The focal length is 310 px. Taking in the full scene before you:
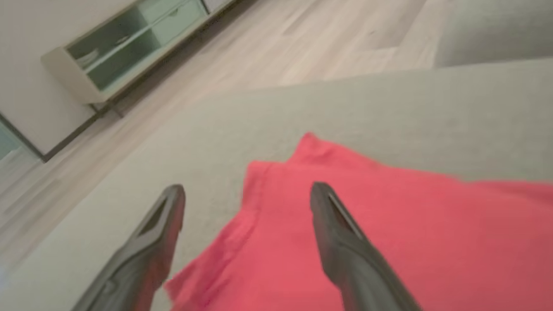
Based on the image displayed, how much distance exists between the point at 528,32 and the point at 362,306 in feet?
1.540

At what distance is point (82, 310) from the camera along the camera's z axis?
0.190 ft

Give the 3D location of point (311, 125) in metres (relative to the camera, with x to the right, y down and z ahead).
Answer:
(0.034, -0.029, 0.312)

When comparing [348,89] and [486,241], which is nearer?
[486,241]

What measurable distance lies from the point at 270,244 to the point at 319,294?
41 mm

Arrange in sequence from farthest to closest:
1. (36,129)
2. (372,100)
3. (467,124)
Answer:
(36,129), (372,100), (467,124)

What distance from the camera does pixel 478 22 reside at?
1.436 feet

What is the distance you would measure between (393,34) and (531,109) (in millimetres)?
1136

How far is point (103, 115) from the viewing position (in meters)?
2.085

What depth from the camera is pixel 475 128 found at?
0.742 feet

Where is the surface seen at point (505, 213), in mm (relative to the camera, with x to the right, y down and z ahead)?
(90, 23, 129)

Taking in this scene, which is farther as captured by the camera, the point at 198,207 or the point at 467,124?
the point at 198,207

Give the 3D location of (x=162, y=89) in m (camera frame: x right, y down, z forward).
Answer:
(-0.739, -0.428, 1.967)

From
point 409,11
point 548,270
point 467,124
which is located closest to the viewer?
point 548,270

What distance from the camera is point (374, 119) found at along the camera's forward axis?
0.921 ft

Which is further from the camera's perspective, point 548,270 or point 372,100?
point 372,100

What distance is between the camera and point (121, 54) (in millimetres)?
1913

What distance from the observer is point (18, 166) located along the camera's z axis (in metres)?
2.094

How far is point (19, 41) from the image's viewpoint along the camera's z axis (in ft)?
5.676

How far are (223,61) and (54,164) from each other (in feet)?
4.061

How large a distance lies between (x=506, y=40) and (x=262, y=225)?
1.369 ft

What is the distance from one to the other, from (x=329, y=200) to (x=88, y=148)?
79.16 inches

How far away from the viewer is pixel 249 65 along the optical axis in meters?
1.627
